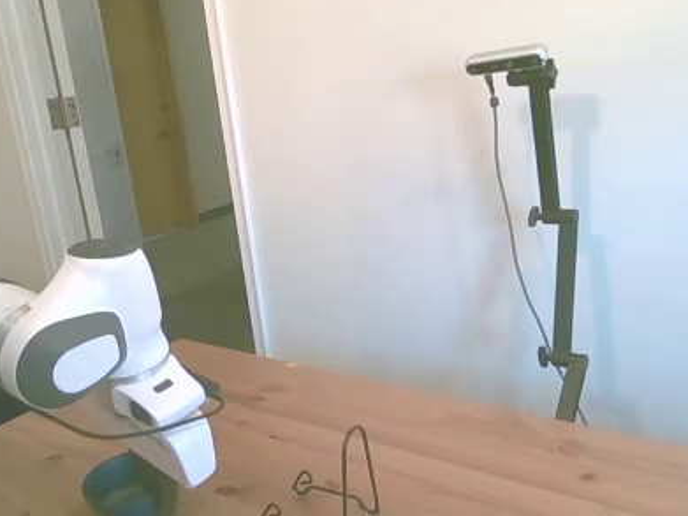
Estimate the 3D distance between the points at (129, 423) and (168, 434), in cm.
9.5
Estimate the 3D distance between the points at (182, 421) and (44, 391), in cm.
14.8
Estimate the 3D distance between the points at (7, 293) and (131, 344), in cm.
13.0
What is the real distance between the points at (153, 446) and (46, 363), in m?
0.186
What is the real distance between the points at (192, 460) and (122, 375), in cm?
11.2
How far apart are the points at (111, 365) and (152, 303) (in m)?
0.076
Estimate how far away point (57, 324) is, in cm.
61.7
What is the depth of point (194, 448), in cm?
70.1
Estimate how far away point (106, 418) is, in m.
0.807
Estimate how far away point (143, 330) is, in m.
0.688
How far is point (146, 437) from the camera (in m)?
0.744
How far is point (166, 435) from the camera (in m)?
0.689
